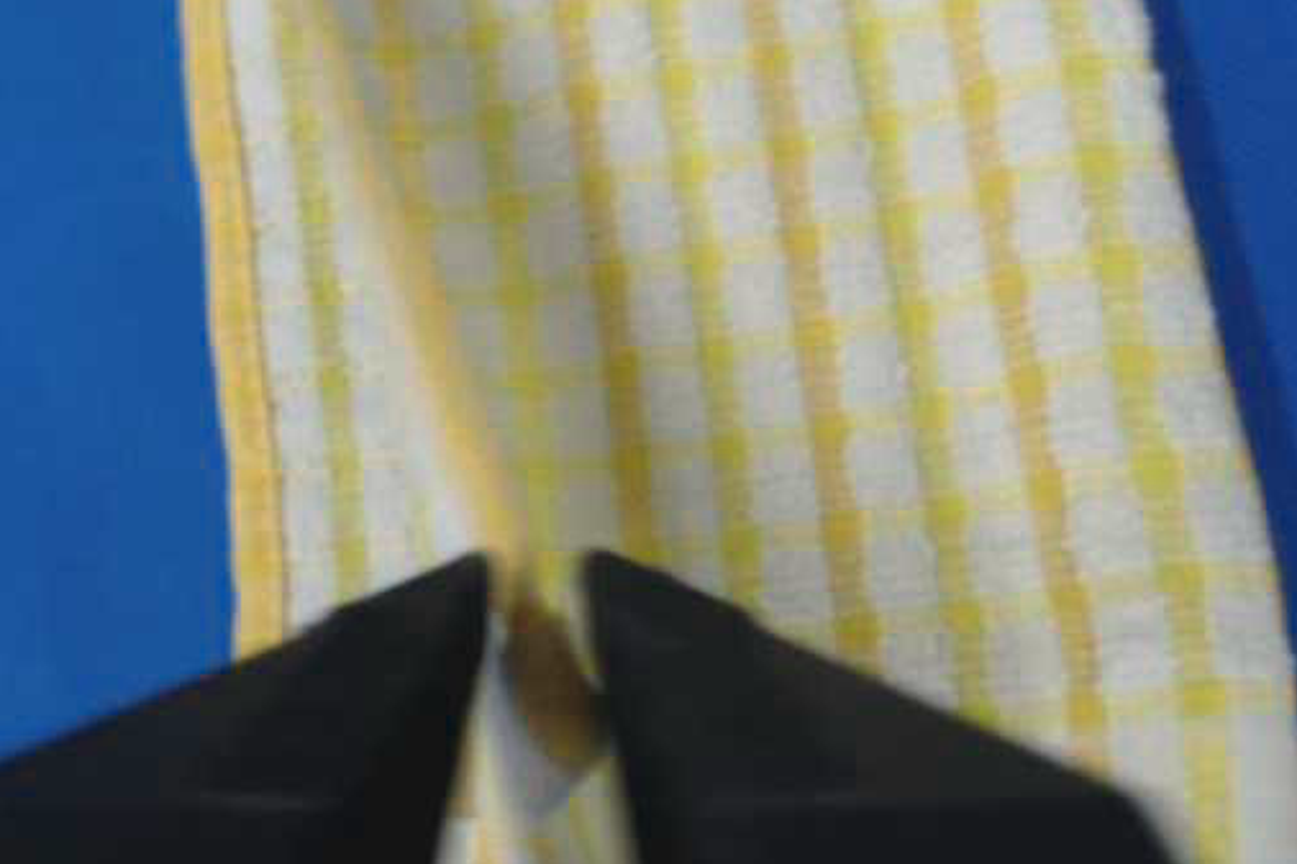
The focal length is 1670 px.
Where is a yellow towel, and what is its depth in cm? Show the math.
Pixel: (826, 283)
Opposite edges: (221, 390), (1231, 390)
Size in pixels = 1231 - 221 = 1010 px
True size: about 13.3 cm
Distance from the camera = focal length * true size / size in pixels = 1670 * 13.3 / 1010 = 22.0 cm
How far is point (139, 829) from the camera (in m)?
0.085
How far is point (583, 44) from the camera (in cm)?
22.9
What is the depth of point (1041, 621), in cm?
19.6
